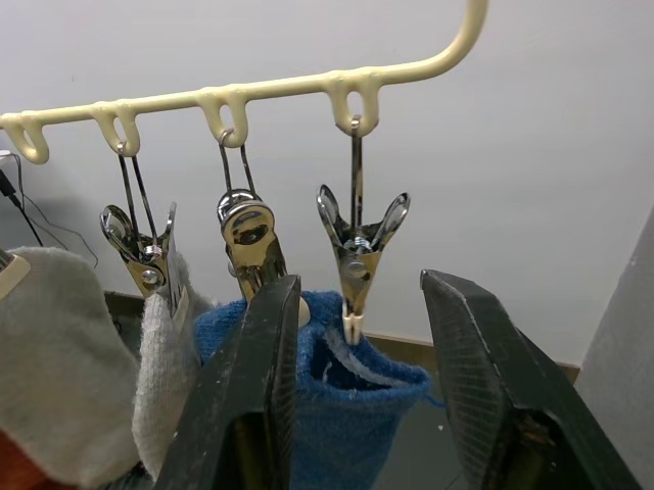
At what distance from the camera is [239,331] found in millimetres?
75

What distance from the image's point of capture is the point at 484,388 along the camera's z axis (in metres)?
0.07

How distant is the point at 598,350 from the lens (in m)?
0.81

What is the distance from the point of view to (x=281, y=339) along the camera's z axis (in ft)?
0.24

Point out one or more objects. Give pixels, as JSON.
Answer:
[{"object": "end clip", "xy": [354, 256]}, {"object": "blue sock", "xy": [352, 393]}]

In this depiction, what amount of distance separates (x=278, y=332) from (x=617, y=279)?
881 mm

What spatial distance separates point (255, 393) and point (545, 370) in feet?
0.16

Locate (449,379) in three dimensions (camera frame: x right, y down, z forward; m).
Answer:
(0.026, 0.029, 0.086)

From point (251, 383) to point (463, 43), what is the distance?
147 mm

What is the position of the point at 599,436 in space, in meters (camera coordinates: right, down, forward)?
(0.040, 0.028, 0.058)

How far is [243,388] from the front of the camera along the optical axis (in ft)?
0.21

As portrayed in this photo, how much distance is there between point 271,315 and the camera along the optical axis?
78mm

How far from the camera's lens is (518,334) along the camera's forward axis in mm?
72

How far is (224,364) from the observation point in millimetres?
68
